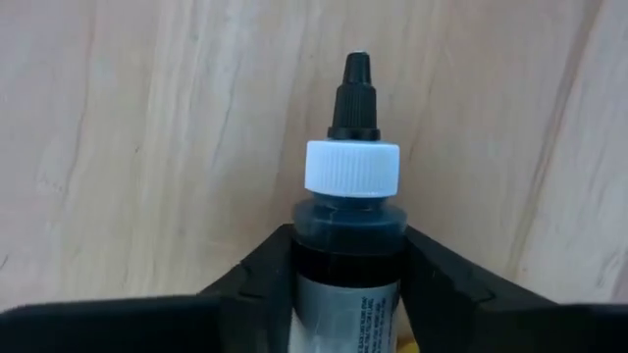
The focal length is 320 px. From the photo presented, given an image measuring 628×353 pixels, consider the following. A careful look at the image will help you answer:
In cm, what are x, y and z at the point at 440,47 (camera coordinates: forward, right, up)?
(10.5, 4.1, 4.4)

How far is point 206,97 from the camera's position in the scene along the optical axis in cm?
10.3

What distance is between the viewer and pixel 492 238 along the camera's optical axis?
0.118m

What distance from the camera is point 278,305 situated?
2.66 inches

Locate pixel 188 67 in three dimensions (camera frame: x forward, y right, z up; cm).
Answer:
(10.1, -4.1, 3.6)

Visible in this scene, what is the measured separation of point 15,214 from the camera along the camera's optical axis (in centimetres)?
10.5

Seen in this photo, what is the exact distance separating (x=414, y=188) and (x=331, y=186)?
0.046m

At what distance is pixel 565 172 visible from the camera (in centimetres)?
11.5

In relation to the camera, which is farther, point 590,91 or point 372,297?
point 590,91

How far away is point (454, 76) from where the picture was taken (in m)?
0.107

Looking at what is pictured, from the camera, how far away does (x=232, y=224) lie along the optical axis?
0.110 m

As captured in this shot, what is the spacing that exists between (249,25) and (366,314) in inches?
3.61

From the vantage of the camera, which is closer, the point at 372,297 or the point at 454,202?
the point at 372,297

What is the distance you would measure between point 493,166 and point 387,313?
0.220 feet

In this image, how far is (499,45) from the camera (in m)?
0.106

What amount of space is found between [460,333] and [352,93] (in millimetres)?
59

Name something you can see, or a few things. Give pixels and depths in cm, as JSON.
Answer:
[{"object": "small dark bottle", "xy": [349, 249], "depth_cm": 7.8}, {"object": "white cap", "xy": [350, 169], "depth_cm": 7.7}]
